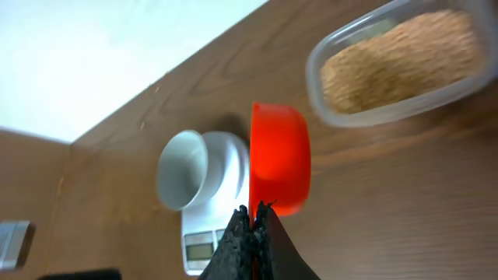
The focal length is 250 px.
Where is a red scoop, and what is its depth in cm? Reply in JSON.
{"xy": [281, 159], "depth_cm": 11.1}
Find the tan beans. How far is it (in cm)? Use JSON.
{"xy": [397, 63], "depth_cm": 25.9}
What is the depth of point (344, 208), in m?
0.301
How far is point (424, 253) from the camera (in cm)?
24.5
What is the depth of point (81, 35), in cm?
51.6
